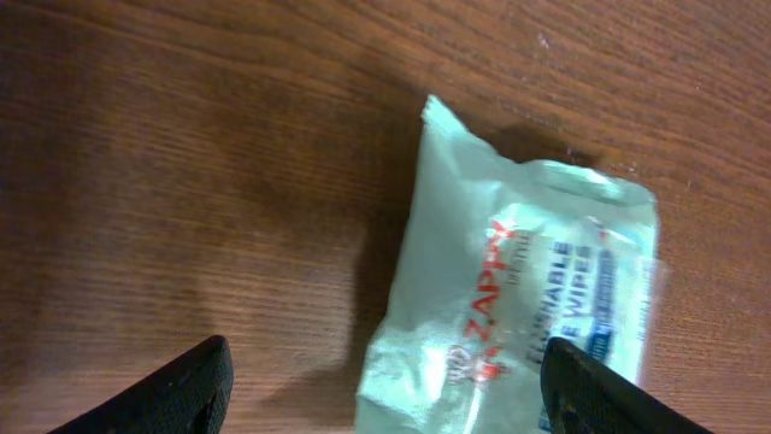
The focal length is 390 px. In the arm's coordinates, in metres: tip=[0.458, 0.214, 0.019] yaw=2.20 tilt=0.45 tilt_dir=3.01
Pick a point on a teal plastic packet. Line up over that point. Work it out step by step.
Teal plastic packet: at (528, 267)
Where the gripper would land: (380, 357)
Gap right in the image ≈ 0.032 m
Gap up in the image ≈ 0.024 m
Image right, in the arm's axes = (cos(yaw), sin(yaw)) = (cos(2.20), sin(2.20)) = (-0.589, 0.808)
Image up, in the arm's axes = (-sin(yaw), cos(yaw)) = (-0.808, -0.589)
Move = gap right × image right + gap up × image up = 0.032 × (-0.589, 0.808) + 0.024 × (-0.808, -0.589) = (-0.038, 0.012) m
Goal = tip + move = (0.458, 0.214) + (-0.038, 0.012) = (0.420, 0.226) m
Distance to move = √((-0.038)² + 0.012²) = 0.040 m
Lined up before the move (within 0.02 m)? 0.040 ≥ 0.02, so no
